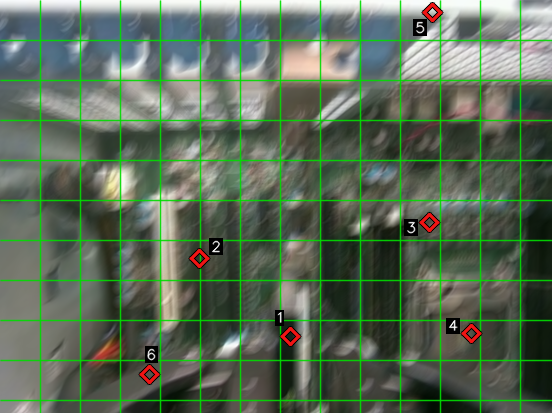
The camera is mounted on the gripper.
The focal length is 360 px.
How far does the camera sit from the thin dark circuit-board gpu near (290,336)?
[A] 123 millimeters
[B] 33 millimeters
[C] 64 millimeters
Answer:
[A]
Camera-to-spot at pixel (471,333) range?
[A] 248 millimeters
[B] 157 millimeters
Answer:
[A]
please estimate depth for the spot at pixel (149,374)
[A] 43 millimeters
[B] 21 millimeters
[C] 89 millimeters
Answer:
[C]
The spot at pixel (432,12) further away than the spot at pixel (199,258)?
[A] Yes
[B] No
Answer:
[B]
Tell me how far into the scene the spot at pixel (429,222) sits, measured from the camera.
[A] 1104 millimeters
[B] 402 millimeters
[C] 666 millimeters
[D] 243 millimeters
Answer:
[D]
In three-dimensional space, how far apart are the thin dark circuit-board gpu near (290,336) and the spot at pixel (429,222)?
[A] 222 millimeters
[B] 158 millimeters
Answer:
[B]
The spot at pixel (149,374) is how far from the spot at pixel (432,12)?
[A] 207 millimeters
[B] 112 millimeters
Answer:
[B]
